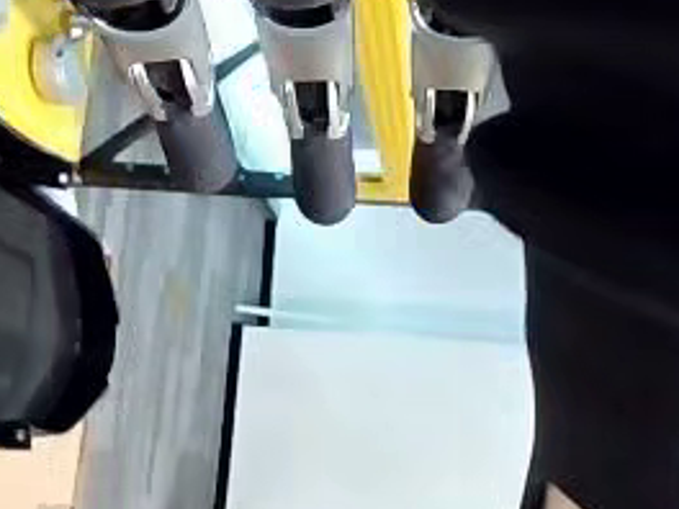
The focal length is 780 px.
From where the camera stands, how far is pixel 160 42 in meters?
0.14

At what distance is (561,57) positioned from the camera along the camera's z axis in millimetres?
75

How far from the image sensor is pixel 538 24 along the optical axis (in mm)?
74

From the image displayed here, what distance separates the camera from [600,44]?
7.1cm

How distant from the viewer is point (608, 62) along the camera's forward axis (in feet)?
0.23

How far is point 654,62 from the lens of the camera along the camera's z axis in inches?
2.69

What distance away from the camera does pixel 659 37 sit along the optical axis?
0.07m

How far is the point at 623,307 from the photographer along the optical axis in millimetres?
93

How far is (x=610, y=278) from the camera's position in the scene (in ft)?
0.32
